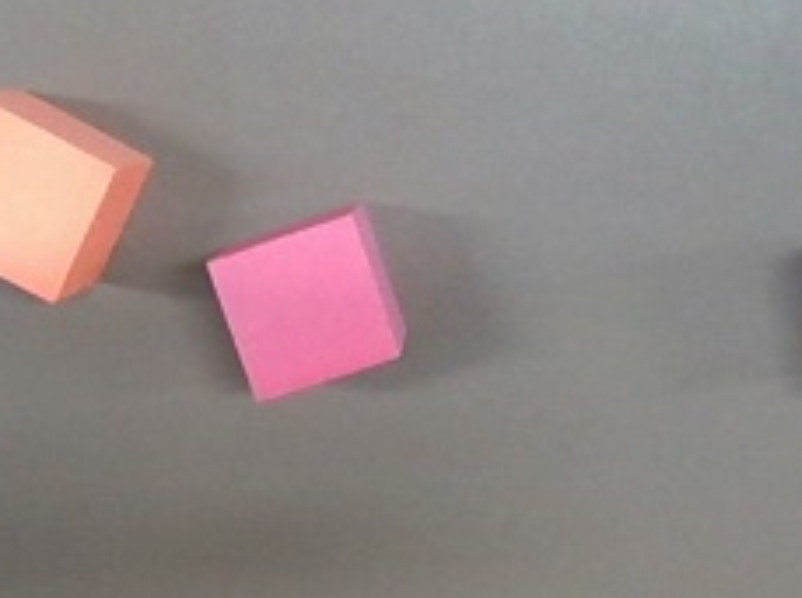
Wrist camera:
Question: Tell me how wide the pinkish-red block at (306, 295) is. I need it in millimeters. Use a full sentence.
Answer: In reality, the pinkish-red block at (306, 295) is 64 mm wide.

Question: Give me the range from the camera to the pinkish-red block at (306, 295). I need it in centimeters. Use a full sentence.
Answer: Relative to the camera, the pinkish-red block at (306, 295) sits at a depth of 52 cm.

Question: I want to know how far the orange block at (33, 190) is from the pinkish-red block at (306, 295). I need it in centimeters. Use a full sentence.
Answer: Taking depth into account, the orange block at (33, 190) and the pinkish-red block at (306, 295) are 11 cm apart.

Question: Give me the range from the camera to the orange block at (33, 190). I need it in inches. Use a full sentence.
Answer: The distance from the camera to the orange block at (33, 190) is 20 in.

